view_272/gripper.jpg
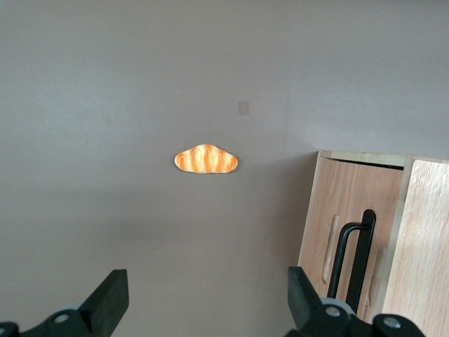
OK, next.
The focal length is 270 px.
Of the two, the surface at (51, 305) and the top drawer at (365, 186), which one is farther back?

the surface at (51, 305)

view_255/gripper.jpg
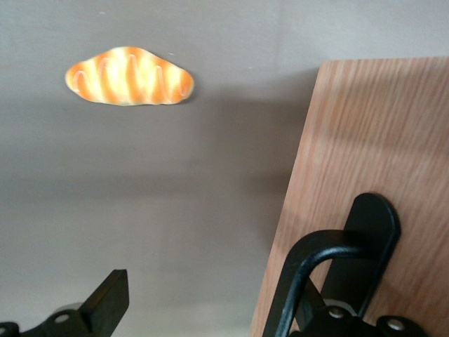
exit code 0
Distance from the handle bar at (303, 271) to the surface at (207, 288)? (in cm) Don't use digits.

thirty-seven centimetres

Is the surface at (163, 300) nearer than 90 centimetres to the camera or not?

yep

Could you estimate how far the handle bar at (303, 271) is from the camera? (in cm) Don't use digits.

thirteen centimetres

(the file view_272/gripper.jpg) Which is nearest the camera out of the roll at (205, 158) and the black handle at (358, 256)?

the black handle

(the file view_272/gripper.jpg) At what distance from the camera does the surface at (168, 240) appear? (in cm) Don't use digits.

sixty-three centimetres

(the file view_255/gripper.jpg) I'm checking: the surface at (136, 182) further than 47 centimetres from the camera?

nope

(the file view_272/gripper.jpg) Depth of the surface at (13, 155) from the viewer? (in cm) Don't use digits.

sixty-two centimetres

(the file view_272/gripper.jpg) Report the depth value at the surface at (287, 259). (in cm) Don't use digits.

sixty-three centimetres

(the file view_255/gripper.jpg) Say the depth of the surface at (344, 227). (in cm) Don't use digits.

fifteen centimetres

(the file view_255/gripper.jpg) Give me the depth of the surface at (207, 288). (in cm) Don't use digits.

forty-six centimetres

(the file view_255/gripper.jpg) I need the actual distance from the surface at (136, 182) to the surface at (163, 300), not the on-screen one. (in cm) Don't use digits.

twenty-two centimetres

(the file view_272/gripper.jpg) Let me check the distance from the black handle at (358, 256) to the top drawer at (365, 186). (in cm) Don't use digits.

ten centimetres

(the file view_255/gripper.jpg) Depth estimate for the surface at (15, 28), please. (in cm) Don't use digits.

twenty-nine centimetres

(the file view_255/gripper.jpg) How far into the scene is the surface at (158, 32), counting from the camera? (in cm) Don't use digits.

thirty-one centimetres

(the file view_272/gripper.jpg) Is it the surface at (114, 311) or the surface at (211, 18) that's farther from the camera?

the surface at (211, 18)

